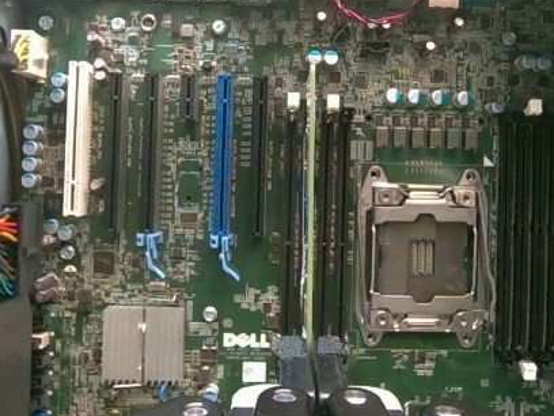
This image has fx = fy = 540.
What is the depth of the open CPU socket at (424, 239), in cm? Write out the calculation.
Real span: about 8.3 cm
Edges: (423, 330), (425, 184)
Apparent span = sqrt((425 - 423)^2 + (330 - 184)^2) = 146 px
Depth = focal length * real span / apparent span = 540 * 8.3 / 146 = 30.7 cm
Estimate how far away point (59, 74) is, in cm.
30.1
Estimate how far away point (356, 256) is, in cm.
30.6
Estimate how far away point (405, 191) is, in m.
0.306
